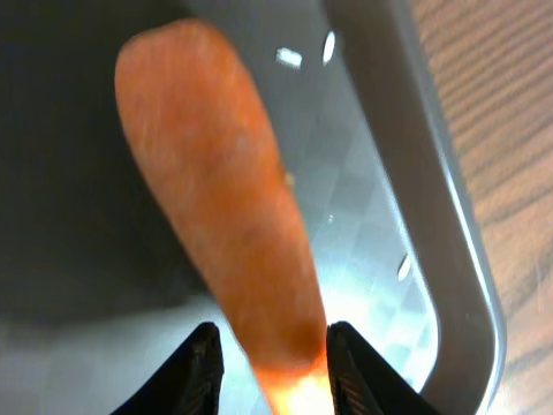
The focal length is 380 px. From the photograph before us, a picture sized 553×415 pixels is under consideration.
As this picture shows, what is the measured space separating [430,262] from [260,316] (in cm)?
6.6

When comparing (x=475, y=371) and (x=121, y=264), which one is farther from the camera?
(x=475, y=371)

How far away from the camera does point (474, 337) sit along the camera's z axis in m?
0.13

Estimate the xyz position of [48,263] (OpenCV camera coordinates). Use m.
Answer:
(-0.061, 0.015, 0.099)

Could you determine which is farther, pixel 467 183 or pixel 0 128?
pixel 467 183

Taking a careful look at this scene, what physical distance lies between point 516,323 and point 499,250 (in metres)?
0.03

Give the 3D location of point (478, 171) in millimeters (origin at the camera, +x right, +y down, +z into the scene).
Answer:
(66, -12, 122)

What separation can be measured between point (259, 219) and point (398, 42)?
66 mm

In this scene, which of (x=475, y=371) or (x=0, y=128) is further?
(x=475, y=371)

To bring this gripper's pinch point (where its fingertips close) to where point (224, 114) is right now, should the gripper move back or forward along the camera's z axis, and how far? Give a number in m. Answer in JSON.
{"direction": "back", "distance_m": 0.018}

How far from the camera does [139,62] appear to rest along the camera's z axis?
74 millimetres

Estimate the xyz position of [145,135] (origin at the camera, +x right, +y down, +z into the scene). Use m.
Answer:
(-0.027, -0.015, 0.078)

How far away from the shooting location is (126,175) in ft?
0.32

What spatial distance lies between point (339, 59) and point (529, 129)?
71mm

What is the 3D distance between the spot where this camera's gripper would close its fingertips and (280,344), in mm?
7

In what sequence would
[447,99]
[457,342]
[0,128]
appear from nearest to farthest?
[0,128] → [447,99] → [457,342]

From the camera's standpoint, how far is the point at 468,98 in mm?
116

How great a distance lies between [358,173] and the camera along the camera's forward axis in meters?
0.11

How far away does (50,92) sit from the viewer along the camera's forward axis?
90mm

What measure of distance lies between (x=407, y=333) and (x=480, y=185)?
0.06 metres

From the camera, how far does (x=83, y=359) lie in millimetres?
106

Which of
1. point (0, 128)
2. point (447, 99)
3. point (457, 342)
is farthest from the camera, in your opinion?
point (457, 342)

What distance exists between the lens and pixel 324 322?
9.5cm

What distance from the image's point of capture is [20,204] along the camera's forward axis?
9.4cm

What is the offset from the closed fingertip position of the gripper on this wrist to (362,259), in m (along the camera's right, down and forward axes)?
(0.028, -0.017, 0.023)

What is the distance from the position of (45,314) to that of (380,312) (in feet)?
0.33

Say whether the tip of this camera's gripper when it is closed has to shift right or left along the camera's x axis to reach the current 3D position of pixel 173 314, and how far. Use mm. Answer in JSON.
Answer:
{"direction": "left", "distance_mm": 29}
